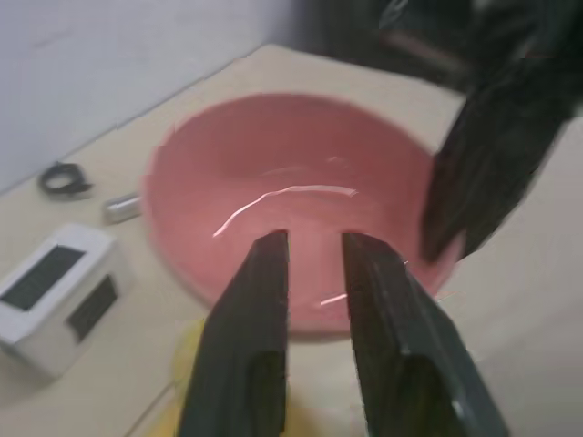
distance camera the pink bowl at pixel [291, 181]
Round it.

That's 8 inches.

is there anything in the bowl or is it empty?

looks empty

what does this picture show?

a blurry close-up of a pink bowl on a pale surface, with dark gripper fingers in front, a white boxy object, something yellow at the bottom and a few small items nearby.

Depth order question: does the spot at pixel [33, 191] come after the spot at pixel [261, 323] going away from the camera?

yes

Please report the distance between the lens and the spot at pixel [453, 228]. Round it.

Around 5 inches.

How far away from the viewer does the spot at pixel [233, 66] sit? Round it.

About 30 inches.

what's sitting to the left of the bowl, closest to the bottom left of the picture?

a white boxy object with dark panels is to the left of the bowl.

